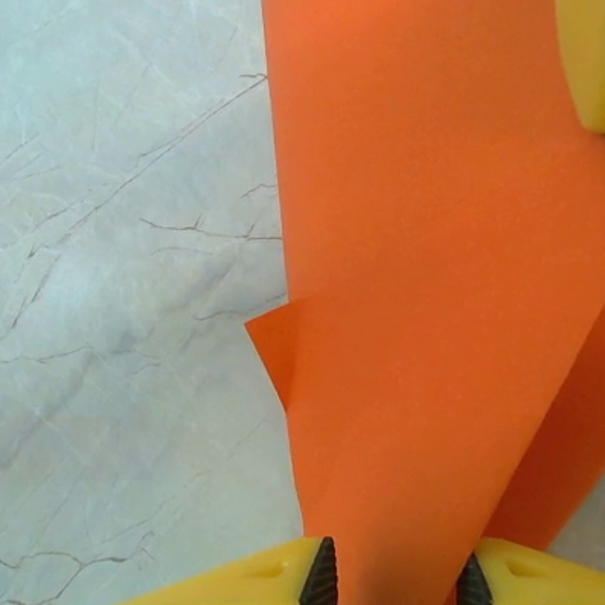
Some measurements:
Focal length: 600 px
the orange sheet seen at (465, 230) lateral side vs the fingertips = right
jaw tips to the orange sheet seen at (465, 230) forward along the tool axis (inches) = 0.8
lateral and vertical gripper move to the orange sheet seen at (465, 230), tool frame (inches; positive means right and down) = [0.4, -1.9]
